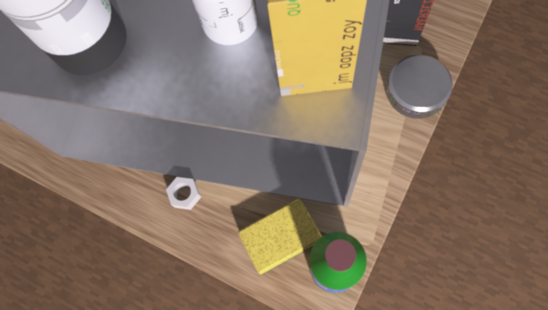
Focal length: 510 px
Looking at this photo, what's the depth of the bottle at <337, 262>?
494 millimeters
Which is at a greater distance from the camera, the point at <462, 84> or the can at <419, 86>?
The point at <462, 84>
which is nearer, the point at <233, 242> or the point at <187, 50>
The point at <187, 50>
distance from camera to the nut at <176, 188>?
688 millimeters
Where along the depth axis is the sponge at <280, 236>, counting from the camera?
643 millimeters
